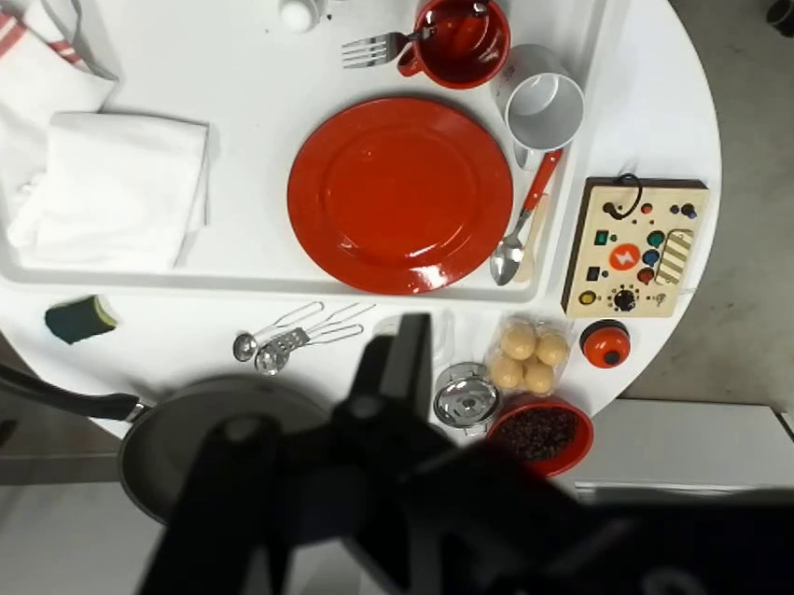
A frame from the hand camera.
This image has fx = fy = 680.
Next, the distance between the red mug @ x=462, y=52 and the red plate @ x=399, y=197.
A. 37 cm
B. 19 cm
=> B
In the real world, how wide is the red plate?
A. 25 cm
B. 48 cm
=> A
